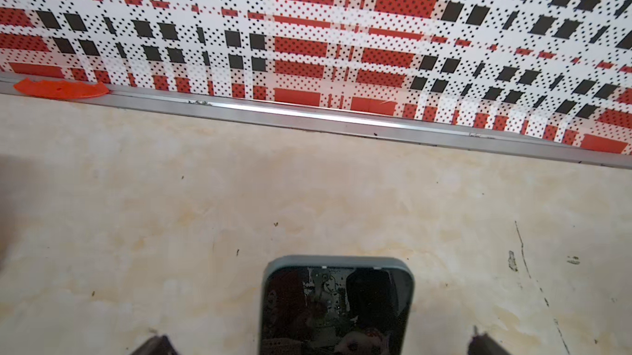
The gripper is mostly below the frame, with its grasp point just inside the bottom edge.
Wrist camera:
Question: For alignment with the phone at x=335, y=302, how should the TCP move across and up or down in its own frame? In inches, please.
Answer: 0.3 in right and 0.9 in down

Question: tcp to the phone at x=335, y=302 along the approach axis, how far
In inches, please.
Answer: around 1.6 in

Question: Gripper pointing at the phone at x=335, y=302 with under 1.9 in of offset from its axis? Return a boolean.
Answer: true

